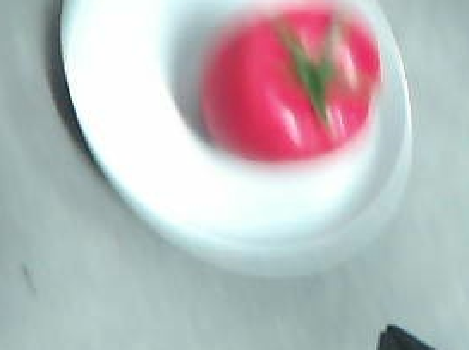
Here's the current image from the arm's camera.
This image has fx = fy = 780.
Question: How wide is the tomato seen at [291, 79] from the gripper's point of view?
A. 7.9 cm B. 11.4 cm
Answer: A.

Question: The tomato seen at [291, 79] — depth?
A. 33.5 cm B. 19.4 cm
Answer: A.

